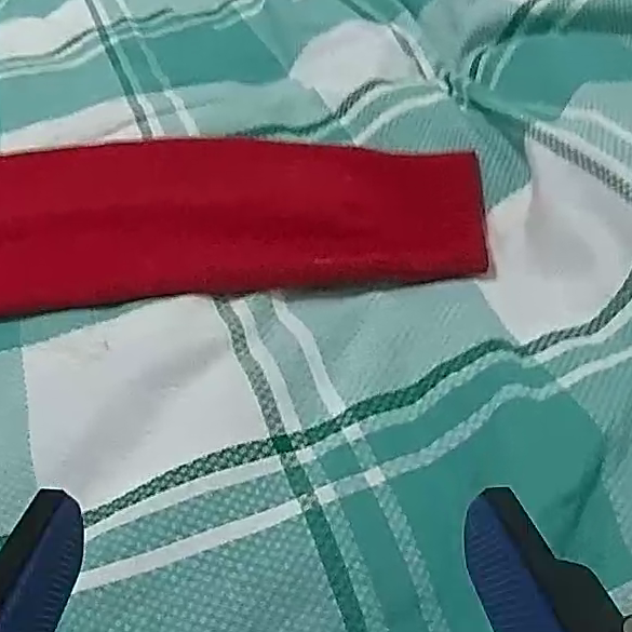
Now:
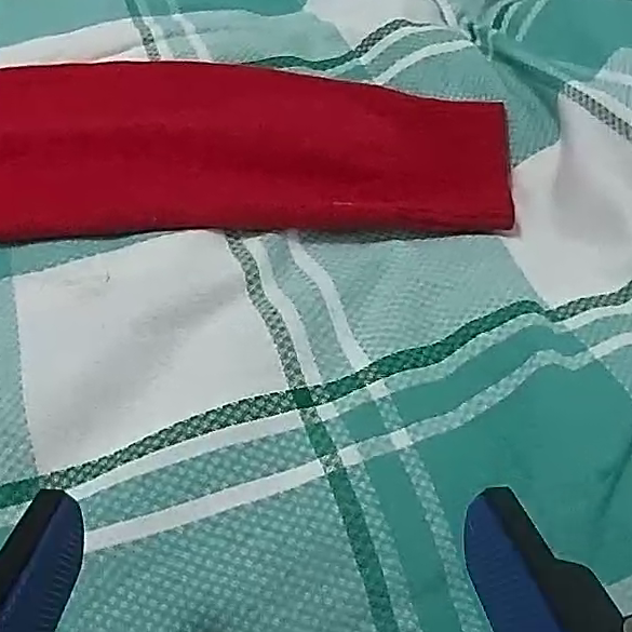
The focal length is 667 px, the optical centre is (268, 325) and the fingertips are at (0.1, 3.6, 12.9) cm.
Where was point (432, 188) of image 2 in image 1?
[408, 239]
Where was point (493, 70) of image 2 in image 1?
[465, 120]
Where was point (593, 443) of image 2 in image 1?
[559, 469]
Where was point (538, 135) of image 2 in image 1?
[510, 178]
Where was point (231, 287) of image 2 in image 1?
[218, 346]
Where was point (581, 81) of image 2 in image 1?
[546, 122]
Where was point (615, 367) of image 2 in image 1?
[581, 395]
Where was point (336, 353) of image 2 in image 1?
[315, 401]
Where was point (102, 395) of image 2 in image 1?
[100, 449]
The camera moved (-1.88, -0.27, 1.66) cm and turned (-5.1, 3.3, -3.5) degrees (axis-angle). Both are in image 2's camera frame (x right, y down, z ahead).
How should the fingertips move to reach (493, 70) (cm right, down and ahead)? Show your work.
Same point in image 1: (465, 120)
Lens distortion: too large to triangulate
Depth ≈ 27.2 cm
Right of the camera ≈ 10.1 cm
Down from the camera ≈ -11.5 cm
Offset = (right, down, depth) − fingertips = (10.1, -11.5, 27.2) − (0.1, 3.6, 12.9) = (10.0, -15.1, 14.3) cm
Between the fingers? no
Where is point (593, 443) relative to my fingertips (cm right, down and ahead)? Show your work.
Same point in image 1: (559, 469)
Lens distortion: too large to triangulate
Depth ≈ 17.1 cm
Right of the camera ≈ 9.2 cm
Down from the camera ≈ 3.3 cm
Offset = (right, down, depth) − fingertips = (9.2, 3.3, 17.1) − (0.1, 3.6, 12.9) = (9.1, -0.3, 4.2) cm
Between the fingers? no
